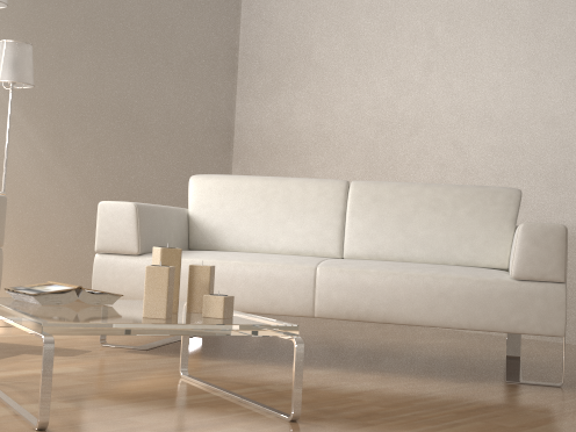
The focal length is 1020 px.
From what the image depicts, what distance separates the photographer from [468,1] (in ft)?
19.1

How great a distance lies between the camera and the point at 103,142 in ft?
19.4

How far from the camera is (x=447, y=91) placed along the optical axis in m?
5.90

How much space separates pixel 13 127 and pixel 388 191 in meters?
2.18

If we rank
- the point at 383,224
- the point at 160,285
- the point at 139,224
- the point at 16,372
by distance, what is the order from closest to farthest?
the point at 160,285
the point at 16,372
the point at 139,224
the point at 383,224

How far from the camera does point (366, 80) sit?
20.5ft

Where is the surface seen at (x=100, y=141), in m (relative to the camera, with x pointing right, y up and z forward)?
(-1.10, 0.44, 5.89)

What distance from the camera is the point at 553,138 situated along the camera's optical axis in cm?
550

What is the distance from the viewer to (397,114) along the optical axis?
6090 millimetres

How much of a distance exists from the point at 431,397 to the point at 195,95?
366 centimetres

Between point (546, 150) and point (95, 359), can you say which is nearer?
point (95, 359)

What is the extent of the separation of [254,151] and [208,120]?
38cm

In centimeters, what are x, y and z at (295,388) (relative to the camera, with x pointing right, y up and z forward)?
(2, -45, 272)

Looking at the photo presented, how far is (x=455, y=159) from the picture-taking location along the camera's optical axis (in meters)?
5.85

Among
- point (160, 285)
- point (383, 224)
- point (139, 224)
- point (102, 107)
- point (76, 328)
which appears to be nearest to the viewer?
point (76, 328)

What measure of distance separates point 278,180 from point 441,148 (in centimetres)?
168

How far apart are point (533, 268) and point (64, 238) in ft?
9.75

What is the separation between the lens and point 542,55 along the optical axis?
5.55m

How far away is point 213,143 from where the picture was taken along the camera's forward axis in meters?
6.69

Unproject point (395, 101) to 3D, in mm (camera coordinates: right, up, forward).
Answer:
(645, 690, 6103)

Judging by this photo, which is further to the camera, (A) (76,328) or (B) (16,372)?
(B) (16,372)

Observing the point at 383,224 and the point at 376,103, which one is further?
the point at 376,103

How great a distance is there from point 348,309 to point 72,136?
8.42 feet
